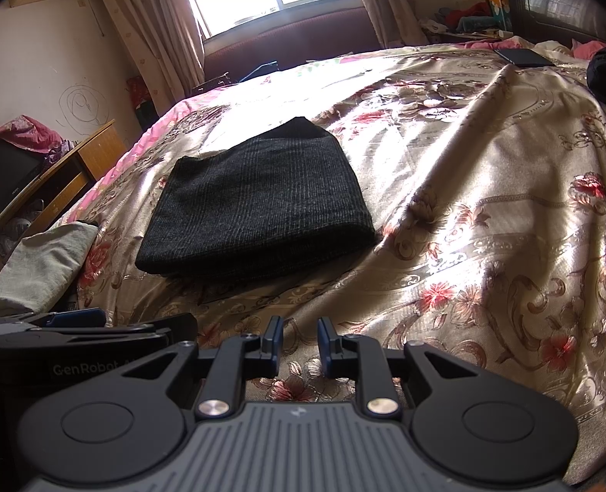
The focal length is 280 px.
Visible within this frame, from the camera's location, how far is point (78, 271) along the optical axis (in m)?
0.349

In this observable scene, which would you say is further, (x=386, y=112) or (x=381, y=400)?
(x=386, y=112)

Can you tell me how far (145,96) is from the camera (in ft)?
6.645

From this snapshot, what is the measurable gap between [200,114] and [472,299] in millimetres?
1001

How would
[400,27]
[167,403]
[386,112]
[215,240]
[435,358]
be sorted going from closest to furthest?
[167,403] < [435,358] < [215,240] < [386,112] < [400,27]

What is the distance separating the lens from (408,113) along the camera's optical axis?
1.269 feet

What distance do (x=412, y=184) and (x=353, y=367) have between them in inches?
8.27

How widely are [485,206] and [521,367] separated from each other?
5.23 inches

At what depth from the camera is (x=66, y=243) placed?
35.7 cm

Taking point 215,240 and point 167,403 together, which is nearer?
point 167,403

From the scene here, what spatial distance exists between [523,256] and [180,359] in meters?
0.209

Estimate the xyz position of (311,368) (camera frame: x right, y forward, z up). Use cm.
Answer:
(0.6, 16.6, -7.5)

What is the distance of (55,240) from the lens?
0.369 m

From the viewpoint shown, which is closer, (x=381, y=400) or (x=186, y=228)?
(x=381, y=400)

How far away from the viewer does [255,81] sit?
1095 mm

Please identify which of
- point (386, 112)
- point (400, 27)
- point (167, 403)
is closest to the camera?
point (167, 403)

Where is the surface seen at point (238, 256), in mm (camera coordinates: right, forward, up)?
(-51, 229, -8)

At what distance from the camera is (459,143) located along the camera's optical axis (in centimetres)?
26.9

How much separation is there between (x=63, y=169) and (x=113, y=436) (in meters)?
1.575

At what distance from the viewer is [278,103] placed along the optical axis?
0.646 meters

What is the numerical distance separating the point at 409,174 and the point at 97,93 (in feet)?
8.274

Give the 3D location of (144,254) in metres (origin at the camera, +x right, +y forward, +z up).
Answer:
(-0.145, 0.237, -0.007)

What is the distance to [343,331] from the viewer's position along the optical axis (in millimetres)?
179
